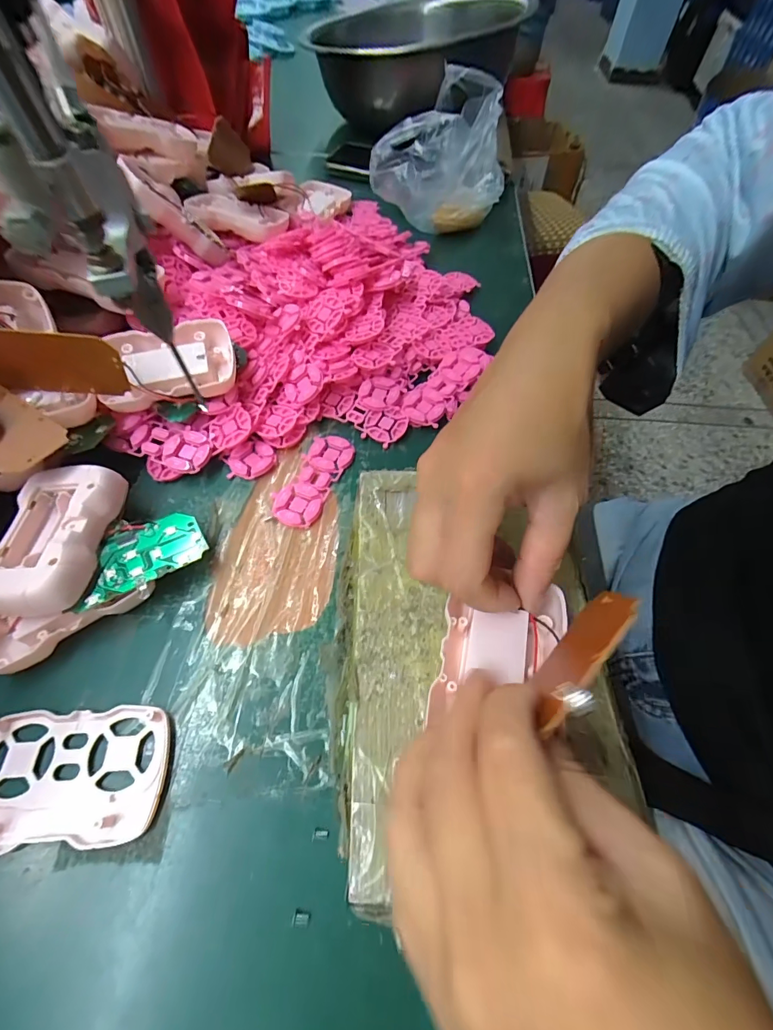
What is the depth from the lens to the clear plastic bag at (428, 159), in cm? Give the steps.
Edges: (447, 64), (447, 233)
True size parallel to the image plane ≈ 18.0 cm
Size in the image = 233 - 64 = 169 px
Focal length ≈ 420 px
Distance from the camera = focal length · true size / size in the image = 420 · 18.0 / 169 = 44.7 cm
